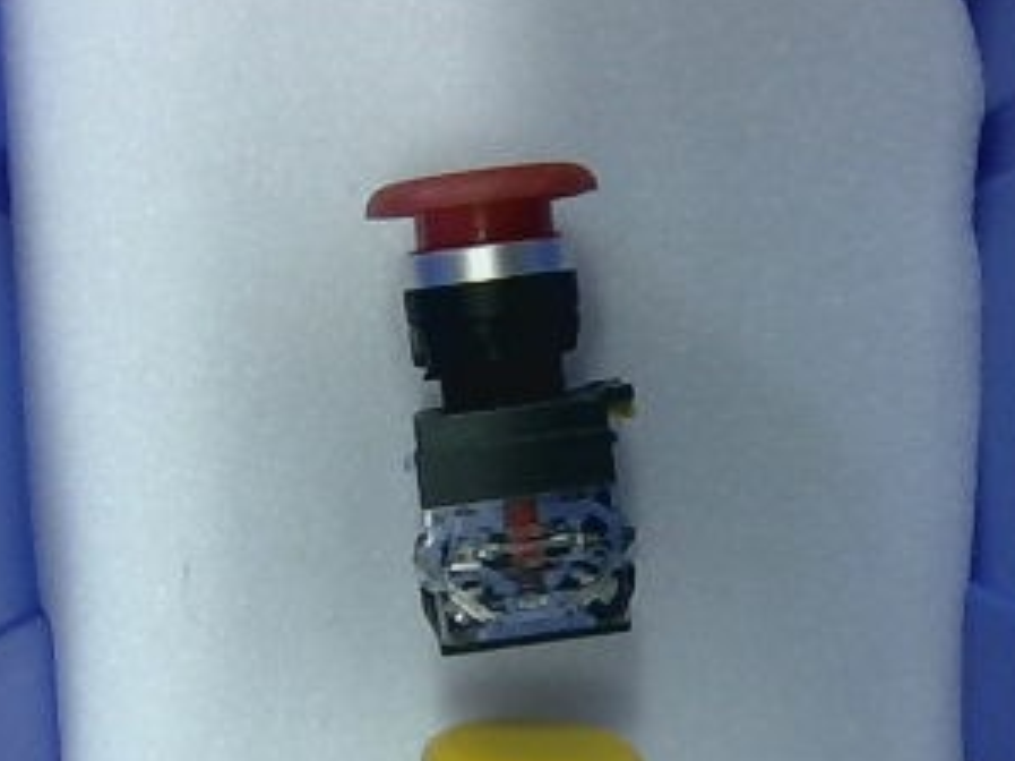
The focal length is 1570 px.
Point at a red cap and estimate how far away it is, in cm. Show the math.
Location: (480, 205)
Endpoints: (375, 218), (571, 196)
Apparent size = √((571 − 375)² + (218 − 196)²) = 197 px
True size ≈ 3.1 cm
Depth = focal length × true size ÷ apparent size = 1570 × 3.1 ÷ 197 = 24.7 cm
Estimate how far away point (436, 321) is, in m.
0.26
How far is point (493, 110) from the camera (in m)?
0.28
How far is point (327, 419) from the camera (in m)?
0.28
